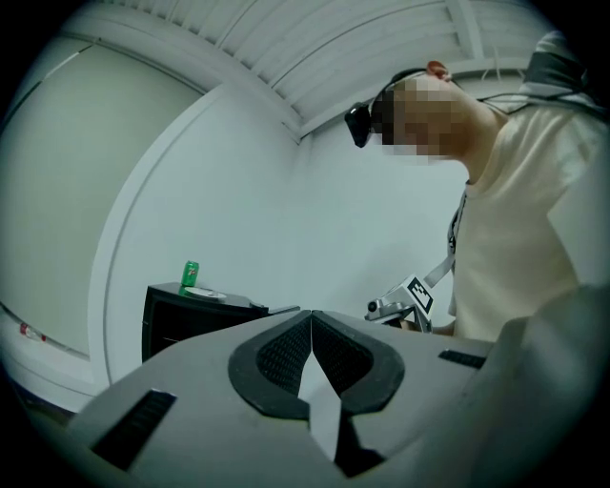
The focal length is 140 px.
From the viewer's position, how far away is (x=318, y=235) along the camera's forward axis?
3.082 ft

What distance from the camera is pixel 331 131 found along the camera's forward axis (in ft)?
4.248

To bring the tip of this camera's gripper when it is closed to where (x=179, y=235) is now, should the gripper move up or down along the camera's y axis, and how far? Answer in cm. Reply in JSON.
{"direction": "up", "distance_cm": 9.2}

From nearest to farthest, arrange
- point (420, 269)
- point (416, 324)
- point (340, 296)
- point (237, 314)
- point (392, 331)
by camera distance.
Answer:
point (392, 331) → point (416, 324) → point (237, 314) → point (420, 269) → point (340, 296)

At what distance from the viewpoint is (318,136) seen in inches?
54.07

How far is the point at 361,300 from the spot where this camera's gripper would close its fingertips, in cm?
64.4

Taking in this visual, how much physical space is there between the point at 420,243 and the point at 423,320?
55.5cm

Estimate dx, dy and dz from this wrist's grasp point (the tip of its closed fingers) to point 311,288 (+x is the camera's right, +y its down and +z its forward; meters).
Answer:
(0.015, 0.219, 0.732)

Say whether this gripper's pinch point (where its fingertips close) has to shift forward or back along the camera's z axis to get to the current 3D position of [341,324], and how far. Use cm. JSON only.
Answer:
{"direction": "back", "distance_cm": 2.6}

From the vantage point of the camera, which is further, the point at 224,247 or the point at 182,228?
the point at 224,247

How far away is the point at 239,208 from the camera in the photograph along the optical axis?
2.994ft

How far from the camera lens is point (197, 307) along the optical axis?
0.351m

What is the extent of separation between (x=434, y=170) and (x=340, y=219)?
25.33 inches

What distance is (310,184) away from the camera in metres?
1.160

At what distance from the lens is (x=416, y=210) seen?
2.077 feet

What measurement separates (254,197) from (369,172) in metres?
0.829

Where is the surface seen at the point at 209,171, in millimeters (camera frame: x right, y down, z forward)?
(-627, -461, 762)

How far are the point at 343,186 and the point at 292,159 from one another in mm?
737

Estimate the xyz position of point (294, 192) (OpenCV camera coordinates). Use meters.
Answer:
(-0.109, -0.448, 1.220)

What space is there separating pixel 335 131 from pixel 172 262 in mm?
1730

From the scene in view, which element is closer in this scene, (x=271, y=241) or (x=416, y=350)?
(x=416, y=350)

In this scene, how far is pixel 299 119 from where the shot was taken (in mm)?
1379

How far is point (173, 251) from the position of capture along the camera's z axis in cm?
59.3

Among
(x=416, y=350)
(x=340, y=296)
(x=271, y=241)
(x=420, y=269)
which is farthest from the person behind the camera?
(x=271, y=241)

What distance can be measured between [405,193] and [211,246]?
1.149 metres

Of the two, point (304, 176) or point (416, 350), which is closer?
point (416, 350)

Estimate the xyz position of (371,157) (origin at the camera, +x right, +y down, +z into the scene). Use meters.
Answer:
(0.460, -0.617, 0.903)
